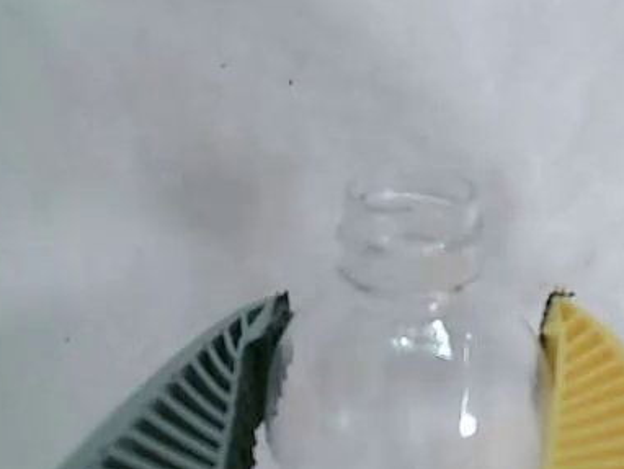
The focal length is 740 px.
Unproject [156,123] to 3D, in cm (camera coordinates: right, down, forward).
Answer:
(-2.8, -2.0, 13.7)

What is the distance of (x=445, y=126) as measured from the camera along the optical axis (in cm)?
13.2

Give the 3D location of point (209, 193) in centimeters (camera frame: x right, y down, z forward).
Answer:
(-1.9, -0.8, 13.9)

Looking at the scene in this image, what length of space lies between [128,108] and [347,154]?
0.134 feet

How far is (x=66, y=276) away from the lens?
0.145 metres

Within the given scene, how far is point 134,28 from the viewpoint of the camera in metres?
0.134

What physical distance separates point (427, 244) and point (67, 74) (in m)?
0.072

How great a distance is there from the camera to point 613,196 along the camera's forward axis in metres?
0.132

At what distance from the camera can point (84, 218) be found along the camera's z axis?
0.142 metres

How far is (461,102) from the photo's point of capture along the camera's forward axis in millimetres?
131

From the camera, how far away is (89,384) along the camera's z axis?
0.149 meters

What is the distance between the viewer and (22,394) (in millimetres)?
151

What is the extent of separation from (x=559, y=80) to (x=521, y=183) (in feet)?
0.064

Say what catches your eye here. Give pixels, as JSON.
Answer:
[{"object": "uncapped clear bottle", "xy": [409, 241]}]

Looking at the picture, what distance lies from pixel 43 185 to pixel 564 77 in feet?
0.320
